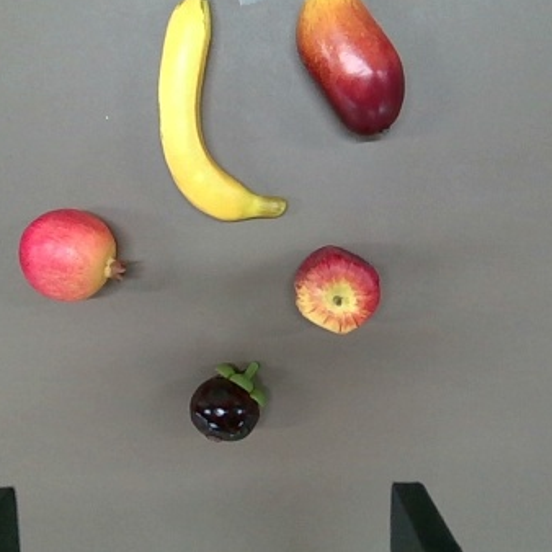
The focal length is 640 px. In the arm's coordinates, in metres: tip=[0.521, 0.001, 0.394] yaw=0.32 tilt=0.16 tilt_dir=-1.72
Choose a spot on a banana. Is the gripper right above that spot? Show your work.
Banana: at (186, 106)
Spot straight below the gripper: (269, 225)
Error right in the picture ≈ -0.064 m
Error up in the picture ≈ 0.103 m
Picture right, in the arm's axes = (cos(yaw), sin(yaw)) = (cos(0.32), sin(0.32)) = (0.949, 0.315)
Picture up, in the arm's axes = (-sin(yaw), cos(yaw)) = (-0.315, 0.949)
Move = error right · picture right + error up · picture up = -0.064 · (0.949, 0.315) + 0.103 · (-0.315, 0.949) = (-0.093, 0.078) m
New position = tip + move = (0.521, 0.001) + (-0.093, 0.078) = (0.428, 0.079) m
Distance to move = √((-0.093)² + 0.078²) = 0.121 m
Lined up (within 0.02 m)? 0.121 ≥ 0.02, so no
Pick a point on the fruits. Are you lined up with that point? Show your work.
Fruits: at (224, 410)
Spot straight below the gripper: (269, 225)
Error right in the picture ≈ -0.038 m
Error up in the picture ≈ -0.150 m
Picture right, in the arm's axes = (cos(yaw), sin(yaw)) = (cos(0.32), sin(0.32)) = (0.949, 0.315)
Picture up, in the arm's axes = (-sin(yaw), cos(yaw)) = (-0.315, 0.949)
Move = error right · picture right + error up · picture up = -0.038 · (0.949, 0.315) + (-0.150) · (-0.315, 0.949) = (0.011, -0.154) m
New position = tip + move = (0.521, 0.001) + (0.011, -0.154) = (0.532, -0.153) m
Distance to move = √(0.011² + (-0.154)²) = 0.154 m
Lined up (within 0.02 m)? 0.154 ≥ 0.02, so no
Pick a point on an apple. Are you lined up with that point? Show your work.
Apple: at (335, 291)
Spot straight below the gripper: (269, 225)
Error right in the picture ≈ 0.055 m
Error up in the picture ≈ -0.043 m
Picture right, in the arm's axes = (cos(yaw), sin(yaw)) = (cos(0.32), sin(0.32)) = (0.949, 0.315)
Picture up, in the arm's axes = (-sin(yaw), cos(yaw)) = (-0.315, 0.949)
Move = error right · picture right + error up · picture up = 0.055 · (0.949, 0.315) + (-0.043) · (-0.315, 0.949) = (0.066, -0.023) m
New position = tip + move = (0.521, 0.001) + (0.066, -0.023) = (0.587, -0.022) m
Distance to move = √(0.066² + (-0.023)²) = 0.070 m
Lined up (within 0.02 m)? 0.070 ≥ 0.02, so no
